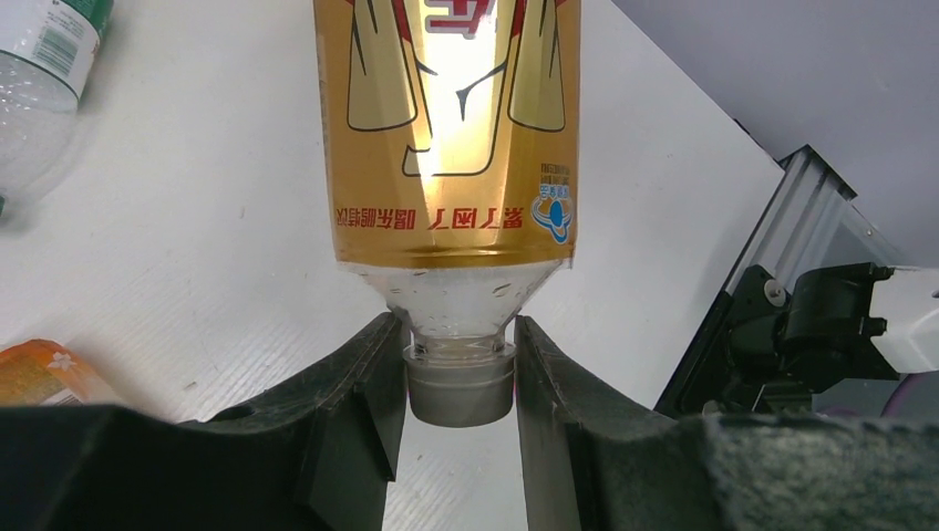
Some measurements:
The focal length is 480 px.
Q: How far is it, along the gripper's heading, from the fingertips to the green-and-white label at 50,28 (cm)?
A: About 23.5cm.
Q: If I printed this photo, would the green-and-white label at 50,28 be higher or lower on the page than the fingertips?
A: Higher.
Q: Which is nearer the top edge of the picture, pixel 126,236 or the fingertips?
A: Pixel 126,236.
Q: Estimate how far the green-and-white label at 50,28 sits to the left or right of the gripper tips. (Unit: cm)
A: Left by 27.6cm.
